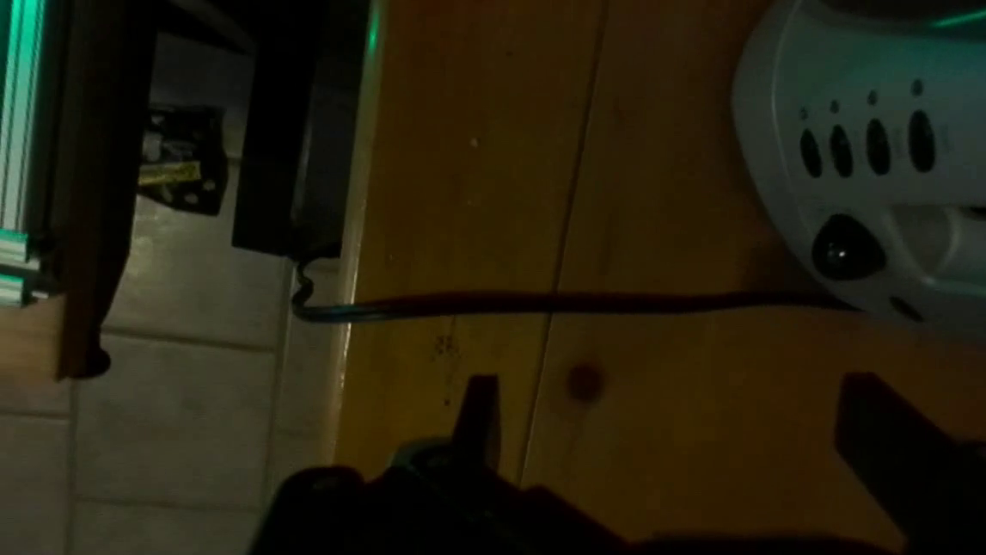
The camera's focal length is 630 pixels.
the dark knob at (849, 249)_width (millimeters) = 23
the metal toaster at (980, 185) depth value (millimeters) = 164
the wooden desk at (464, 214) z distance from camera (millimeters) = 250
d(the dark knob at (849, 249), the metal toaster at (980, 185)) (millimeters) = 53
